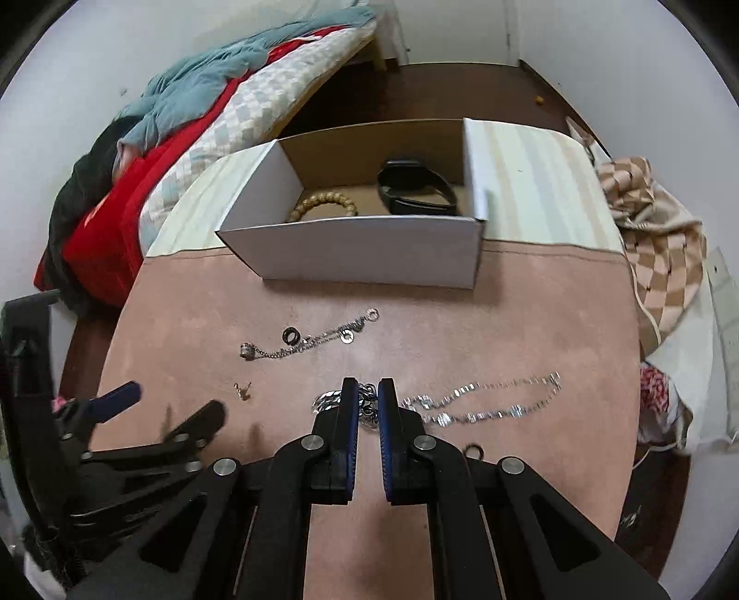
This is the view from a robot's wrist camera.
Find the real distance, not the image one, between pixel (279, 260) and pixel (253, 182). Roughly is fine. Spell it out.
Eight centimetres
closest to cam between pixel (253, 182) and pixel (554, 111)?
Pixel (253, 182)
I'm wondering how far pixel (281, 336) is from pixel (554, 111). Roughly is fine. Spell it out.
One hundred sixty-nine centimetres
